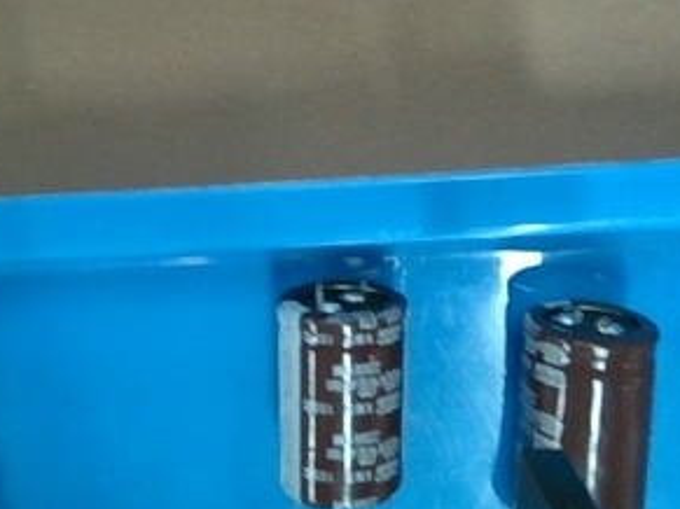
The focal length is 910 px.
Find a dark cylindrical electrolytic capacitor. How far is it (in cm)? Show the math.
Pixel: (340, 325)
Edges: (281, 396), (400, 396)
Span in the image = 400 - 281 = 119 px
True span ≈ 2.7 cm
Distance = focal length × true span / span in the image = 910 × 2.7 / 119 = 20.6 cm
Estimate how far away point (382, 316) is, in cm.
19.9
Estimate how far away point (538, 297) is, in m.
0.222
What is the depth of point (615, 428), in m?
0.198
